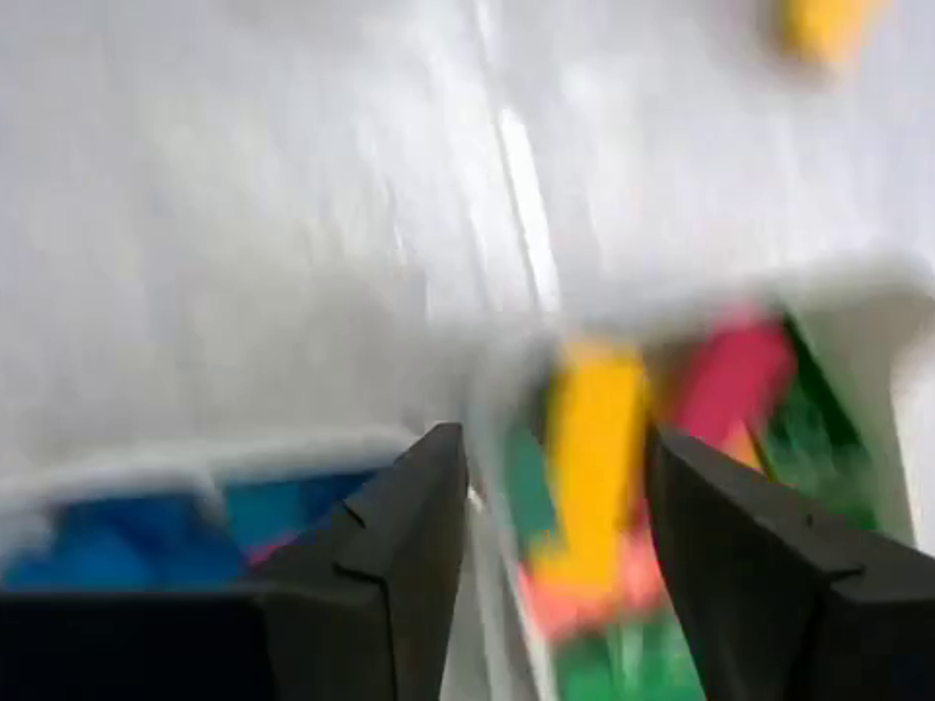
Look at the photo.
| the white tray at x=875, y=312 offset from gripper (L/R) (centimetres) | 10.9 to the right |
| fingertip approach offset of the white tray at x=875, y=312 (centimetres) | 9.1 |
